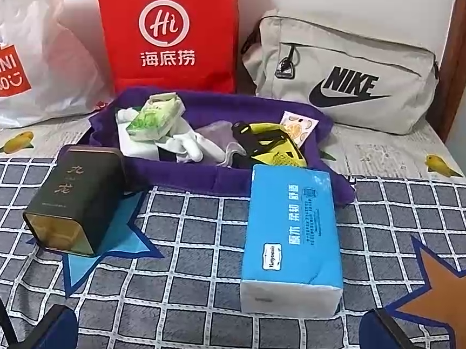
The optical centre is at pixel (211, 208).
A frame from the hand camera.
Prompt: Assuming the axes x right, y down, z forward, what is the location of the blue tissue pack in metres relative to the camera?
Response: (0.061, 0.040, 0.273)

